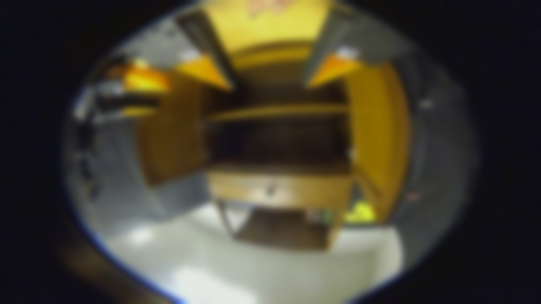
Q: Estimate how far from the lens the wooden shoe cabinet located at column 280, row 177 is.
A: 454 mm
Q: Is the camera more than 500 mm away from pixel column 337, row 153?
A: yes
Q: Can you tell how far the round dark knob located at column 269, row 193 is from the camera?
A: 459 mm
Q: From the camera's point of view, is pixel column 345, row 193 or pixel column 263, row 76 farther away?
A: pixel column 263, row 76
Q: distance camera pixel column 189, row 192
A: 1183 mm
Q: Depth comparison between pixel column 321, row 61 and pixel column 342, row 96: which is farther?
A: pixel column 342, row 96
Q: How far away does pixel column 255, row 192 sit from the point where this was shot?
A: 496 mm
